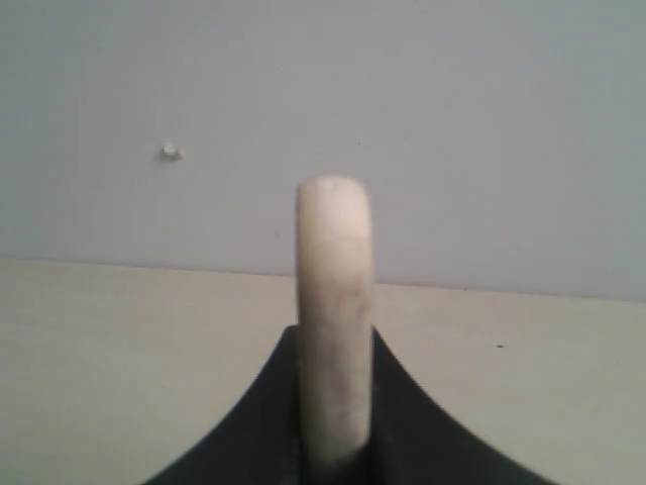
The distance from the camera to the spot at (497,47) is 0.309 meters.
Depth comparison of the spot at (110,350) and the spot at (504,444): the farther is the spot at (110,350).
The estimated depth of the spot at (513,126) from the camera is 0.328 meters.
